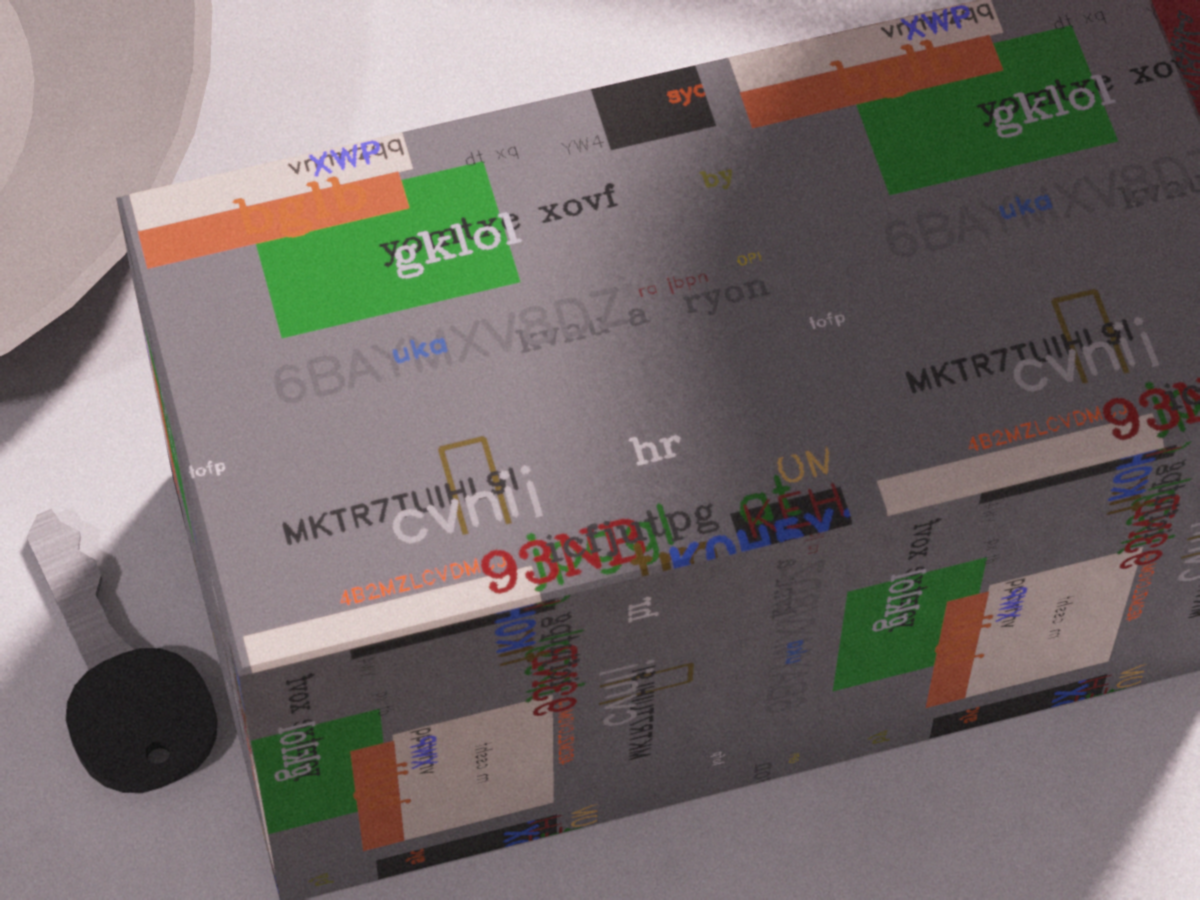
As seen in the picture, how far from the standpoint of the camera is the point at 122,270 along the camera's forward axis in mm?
664

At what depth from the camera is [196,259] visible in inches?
22.07

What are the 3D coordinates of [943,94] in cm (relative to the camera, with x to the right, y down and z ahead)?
(5.2, -5.4, 57.5)

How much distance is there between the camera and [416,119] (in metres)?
0.679

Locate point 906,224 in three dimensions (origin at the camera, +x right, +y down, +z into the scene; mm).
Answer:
(45, -33, 564)

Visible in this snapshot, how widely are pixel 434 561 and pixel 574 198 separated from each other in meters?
0.063

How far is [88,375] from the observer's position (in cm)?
65.4

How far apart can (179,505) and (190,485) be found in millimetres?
100

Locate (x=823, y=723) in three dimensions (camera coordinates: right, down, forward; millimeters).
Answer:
(35, 43, 604)

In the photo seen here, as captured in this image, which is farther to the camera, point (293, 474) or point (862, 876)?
point (862, 876)

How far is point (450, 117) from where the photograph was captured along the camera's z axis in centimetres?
67.9

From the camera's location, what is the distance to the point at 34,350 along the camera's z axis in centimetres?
65.6

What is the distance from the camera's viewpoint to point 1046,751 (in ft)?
2.044

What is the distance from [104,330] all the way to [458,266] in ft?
0.386

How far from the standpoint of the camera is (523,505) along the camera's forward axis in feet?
1.779

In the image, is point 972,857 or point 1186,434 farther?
point 972,857

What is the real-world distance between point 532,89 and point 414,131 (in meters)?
0.113

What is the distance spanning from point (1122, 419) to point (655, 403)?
6.7 cm

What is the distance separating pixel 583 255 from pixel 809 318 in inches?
1.37

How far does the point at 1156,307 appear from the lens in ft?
1.831
